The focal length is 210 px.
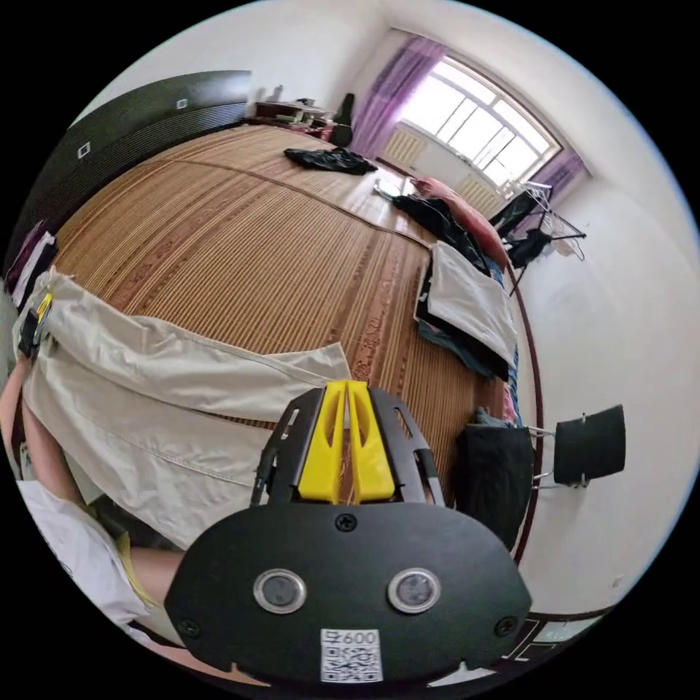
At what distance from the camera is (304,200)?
73.8cm

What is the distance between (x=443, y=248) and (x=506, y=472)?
777mm

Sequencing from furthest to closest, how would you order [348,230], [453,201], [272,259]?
[453,201]
[348,230]
[272,259]

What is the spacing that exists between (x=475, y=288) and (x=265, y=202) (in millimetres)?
891

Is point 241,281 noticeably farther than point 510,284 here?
No

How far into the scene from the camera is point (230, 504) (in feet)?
1.086

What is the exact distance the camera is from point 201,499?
1.022ft

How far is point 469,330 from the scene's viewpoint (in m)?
0.595

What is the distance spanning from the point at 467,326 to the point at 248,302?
65.8 centimetres

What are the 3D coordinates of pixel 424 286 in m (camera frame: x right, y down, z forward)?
(0.256, -0.242, 0.641)

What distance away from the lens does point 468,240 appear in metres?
0.939

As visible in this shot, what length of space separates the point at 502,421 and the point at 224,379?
2.970ft

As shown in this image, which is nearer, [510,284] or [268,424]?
[268,424]

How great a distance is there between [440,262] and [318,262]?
0.421 metres

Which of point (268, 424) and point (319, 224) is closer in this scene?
point (268, 424)

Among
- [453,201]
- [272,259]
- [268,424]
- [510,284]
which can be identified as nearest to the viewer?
[268,424]

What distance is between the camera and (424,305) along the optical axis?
0.610 meters

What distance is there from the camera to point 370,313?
61.6 centimetres

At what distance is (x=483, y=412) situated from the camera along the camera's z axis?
609 millimetres

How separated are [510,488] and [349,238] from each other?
102.8 centimetres

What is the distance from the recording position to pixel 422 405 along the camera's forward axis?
570 mm

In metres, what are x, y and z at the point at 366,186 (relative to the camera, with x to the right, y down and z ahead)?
(0.112, -1.058, 1.004)

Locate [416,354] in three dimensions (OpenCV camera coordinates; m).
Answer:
(0.215, -0.017, 0.627)
